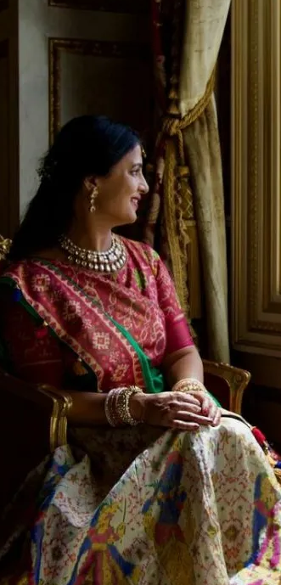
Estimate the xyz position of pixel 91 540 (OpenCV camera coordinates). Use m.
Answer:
(-0.10, 0.49, 1.85)

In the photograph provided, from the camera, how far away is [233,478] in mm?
1944

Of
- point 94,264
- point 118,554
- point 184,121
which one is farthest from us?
point 184,121

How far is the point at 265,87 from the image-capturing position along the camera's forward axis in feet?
9.22

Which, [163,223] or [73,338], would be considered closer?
[73,338]

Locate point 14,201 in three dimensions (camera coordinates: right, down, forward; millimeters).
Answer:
(-405, -291, 2983)

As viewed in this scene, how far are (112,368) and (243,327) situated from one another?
2.76 feet

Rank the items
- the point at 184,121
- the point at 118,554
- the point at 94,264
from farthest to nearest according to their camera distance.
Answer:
the point at 184,121, the point at 94,264, the point at 118,554

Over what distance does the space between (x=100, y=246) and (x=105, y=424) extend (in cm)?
44

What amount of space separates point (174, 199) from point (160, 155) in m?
0.14

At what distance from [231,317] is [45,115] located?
2.83 ft

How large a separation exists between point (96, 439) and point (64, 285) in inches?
14.5

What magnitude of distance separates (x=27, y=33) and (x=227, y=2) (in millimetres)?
636

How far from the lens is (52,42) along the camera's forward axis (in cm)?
293

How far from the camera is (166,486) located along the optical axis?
6.24 feet

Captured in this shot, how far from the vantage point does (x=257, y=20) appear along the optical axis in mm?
2816

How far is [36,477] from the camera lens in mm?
2036

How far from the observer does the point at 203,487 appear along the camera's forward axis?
1.84 m

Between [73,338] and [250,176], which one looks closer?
[73,338]

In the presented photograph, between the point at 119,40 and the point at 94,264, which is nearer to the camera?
the point at 94,264

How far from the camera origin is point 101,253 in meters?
2.29

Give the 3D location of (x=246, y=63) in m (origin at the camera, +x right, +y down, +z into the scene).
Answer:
(0.32, -0.70, 2.85)

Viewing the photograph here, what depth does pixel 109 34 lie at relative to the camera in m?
3.02
